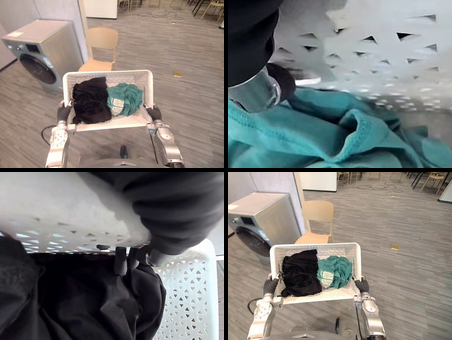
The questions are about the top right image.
- Estimate how far from the lens pixel (325,72) is.
A. 2 cm
B. 6 cm
C. 11 cm
D. 3 cm
- C.
- What is the depth value of pixel (261,128)?
A. 13 cm
B. 25 cm
- A.
- does pixel (343,63) sit further than 20 cm away from the lens
A. No
B. Yes
- A.
- Less than 9.4 cm from the camera: is that where pixel (229,68) is?
A. No
B. Yes
- B.
- Pixel (345,89) is how far from the camera?
A. 26 cm
B. 7 cm
C. 48 cm
D. 14 cm
- D.
- How far off is pixel (232,58) from whoever took this picture?
A. 6 cm
B. 4 cm
- A.
- Work out how far pixel (340,25) is from the camera's viewpoint.
A. 5 cm
B. 8 cm
- B.
